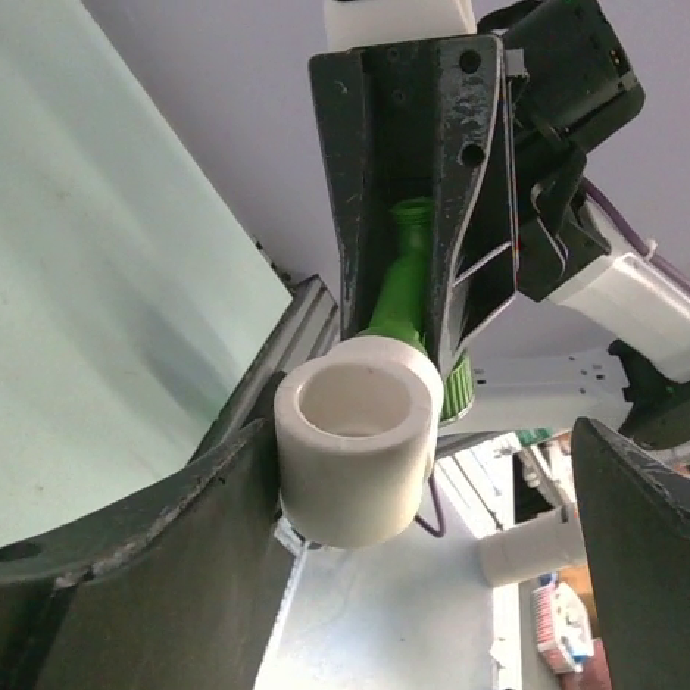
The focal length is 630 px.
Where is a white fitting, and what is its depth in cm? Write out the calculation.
Location: (356, 405)
Endpoints: (336, 547), (368, 336)
Size in the image = √((368 − 336)² + (547 − 336)²) = 213 px
Physical size ≈ 5.3 cm
Depth = focal length × physical size / size in the image = 630 × 5.3 / 213 = 15.7 cm
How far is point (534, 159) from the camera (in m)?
0.339
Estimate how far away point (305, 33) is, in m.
0.677
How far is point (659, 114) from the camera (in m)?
0.678
